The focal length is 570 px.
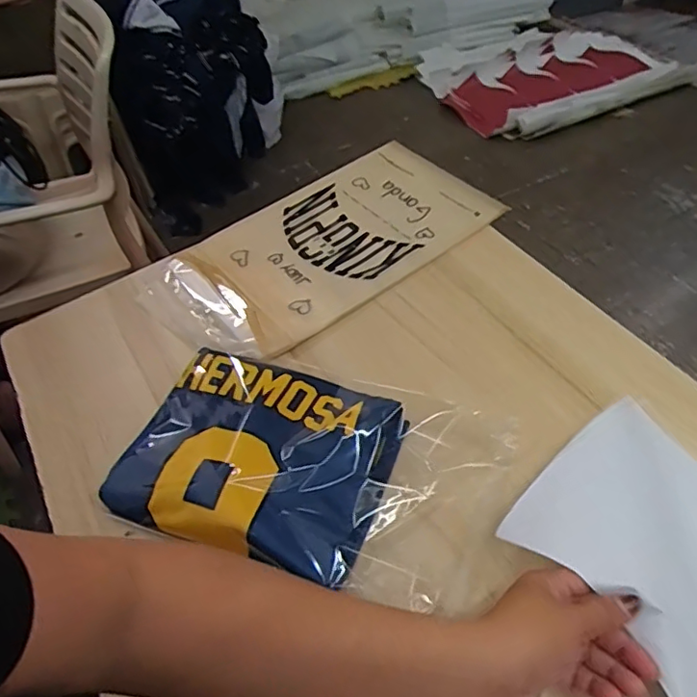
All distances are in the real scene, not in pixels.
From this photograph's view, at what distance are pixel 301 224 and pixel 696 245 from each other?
1.596 m

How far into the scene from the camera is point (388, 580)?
0.466 m

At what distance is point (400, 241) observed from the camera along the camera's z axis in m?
0.732

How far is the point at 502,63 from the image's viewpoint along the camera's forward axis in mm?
2495

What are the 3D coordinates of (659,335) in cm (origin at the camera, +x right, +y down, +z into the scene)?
(86.7, -3.6, 159.6)

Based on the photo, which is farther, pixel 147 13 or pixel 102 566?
pixel 147 13

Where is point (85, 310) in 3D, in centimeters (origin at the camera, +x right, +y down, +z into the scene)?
(-33.1, -4.8, 72.1)

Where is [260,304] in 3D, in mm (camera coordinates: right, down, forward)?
(-103, -51, 668)

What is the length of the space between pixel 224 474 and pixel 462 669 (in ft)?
0.829

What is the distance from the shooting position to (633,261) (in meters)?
1.808

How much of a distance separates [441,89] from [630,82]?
77.3cm

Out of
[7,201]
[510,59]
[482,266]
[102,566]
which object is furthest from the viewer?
[510,59]

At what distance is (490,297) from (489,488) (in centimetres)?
25.8

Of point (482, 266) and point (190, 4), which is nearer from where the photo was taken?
point (482, 266)

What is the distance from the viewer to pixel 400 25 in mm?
2555

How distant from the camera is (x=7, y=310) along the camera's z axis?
1033mm

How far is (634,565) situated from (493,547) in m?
0.107

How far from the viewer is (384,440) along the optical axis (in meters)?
0.535

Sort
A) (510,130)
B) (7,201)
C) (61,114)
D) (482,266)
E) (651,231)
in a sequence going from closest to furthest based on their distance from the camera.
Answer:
(482,266), (7,201), (61,114), (651,231), (510,130)

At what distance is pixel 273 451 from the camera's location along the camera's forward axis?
521 mm

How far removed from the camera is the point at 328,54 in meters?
2.478

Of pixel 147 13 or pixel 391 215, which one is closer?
pixel 391 215

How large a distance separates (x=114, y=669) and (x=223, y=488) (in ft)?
0.623
